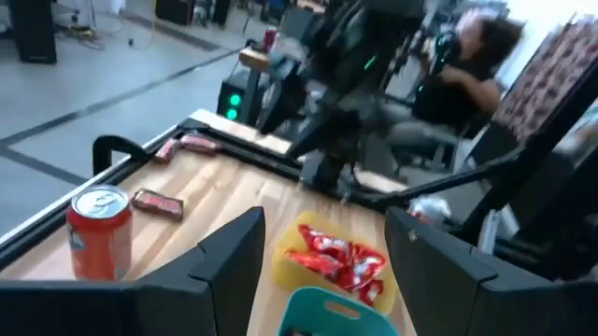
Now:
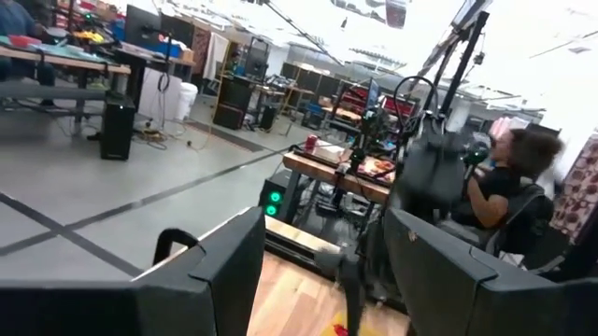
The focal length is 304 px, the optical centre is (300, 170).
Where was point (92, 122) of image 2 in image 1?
out of view
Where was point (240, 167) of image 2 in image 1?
[195, 69]
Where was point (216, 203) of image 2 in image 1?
[171, 109]
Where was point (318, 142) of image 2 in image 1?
[277, 36]
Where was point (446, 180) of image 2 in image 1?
moved
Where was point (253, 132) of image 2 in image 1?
[206, 27]
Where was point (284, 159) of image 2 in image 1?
[240, 56]
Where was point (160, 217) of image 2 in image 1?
[110, 126]
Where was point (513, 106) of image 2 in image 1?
[483, 0]
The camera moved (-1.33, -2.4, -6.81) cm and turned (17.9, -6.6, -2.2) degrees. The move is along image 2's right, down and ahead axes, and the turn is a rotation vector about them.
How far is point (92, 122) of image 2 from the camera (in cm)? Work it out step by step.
Same point in image 1: out of view, so can't triangulate
Depth by eye ≈ 370.8 cm
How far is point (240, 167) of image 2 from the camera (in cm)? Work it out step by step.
Same point in image 1: (195, 69)
Lens distortion: small
Corrected for the turn = (195, 69) rotated by (-17.9, 6.6, 2.2) degrees = (239, 166)
Parallax in x = 239 − 240 = -1 px, too small to triangulate
Depth by eye ≈ 409.8 cm
